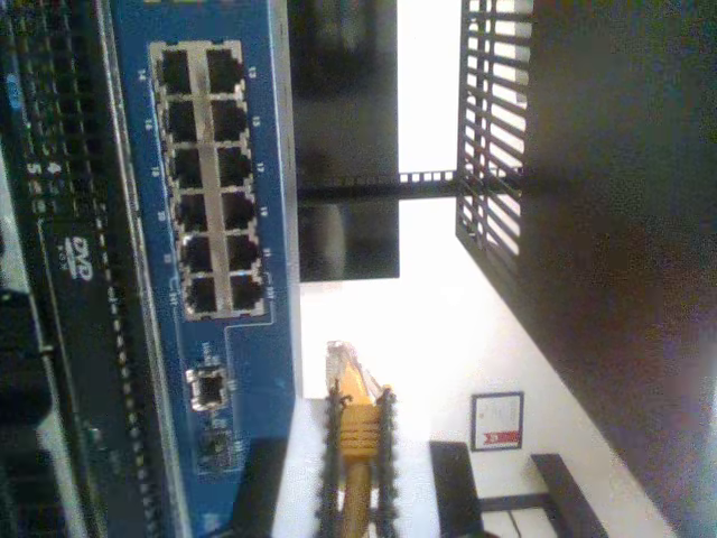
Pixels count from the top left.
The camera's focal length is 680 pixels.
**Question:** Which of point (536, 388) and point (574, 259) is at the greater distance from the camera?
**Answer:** point (536, 388)

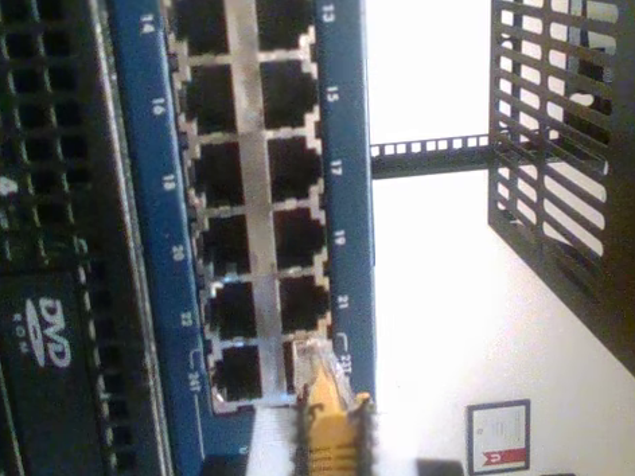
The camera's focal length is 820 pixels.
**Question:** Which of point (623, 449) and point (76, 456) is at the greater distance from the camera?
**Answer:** point (623, 449)

